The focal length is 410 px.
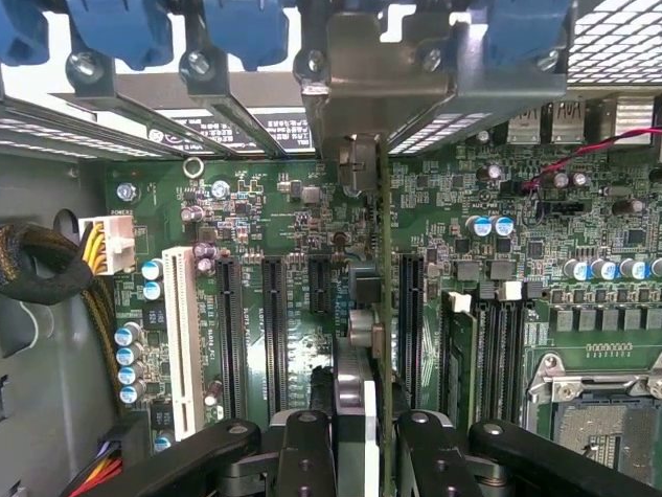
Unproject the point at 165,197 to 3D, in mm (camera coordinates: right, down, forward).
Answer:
(-73, -23, 182)

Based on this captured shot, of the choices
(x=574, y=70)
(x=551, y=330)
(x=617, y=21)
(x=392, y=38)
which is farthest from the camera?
(x=551, y=330)

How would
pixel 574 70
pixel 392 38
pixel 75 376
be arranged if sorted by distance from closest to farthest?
pixel 392 38 → pixel 574 70 → pixel 75 376

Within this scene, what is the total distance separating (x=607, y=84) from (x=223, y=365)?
0.623ft

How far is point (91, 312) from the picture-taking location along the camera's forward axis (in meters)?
0.179

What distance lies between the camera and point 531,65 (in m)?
0.071

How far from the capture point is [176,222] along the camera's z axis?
0.603 ft

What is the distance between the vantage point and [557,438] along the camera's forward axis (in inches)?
7.65

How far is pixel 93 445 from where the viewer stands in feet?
0.592

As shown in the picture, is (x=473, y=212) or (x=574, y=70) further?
(x=473, y=212)

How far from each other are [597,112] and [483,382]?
12.5cm

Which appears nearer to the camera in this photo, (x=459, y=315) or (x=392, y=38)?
(x=392, y=38)

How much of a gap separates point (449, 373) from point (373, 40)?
15.4cm

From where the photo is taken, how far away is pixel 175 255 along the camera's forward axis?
17.4 centimetres

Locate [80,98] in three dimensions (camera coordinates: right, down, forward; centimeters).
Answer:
(-4.6, -2.8, 7.6)

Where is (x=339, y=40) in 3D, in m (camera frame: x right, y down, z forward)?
(0.001, -0.036, 0.071)

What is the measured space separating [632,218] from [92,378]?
253mm

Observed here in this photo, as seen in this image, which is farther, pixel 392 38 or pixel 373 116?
pixel 373 116

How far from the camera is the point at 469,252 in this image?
7.33 inches

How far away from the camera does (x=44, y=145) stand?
0.407 ft

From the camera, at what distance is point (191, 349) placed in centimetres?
18.2

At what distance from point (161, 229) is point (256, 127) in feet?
0.309

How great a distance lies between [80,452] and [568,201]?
236 mm
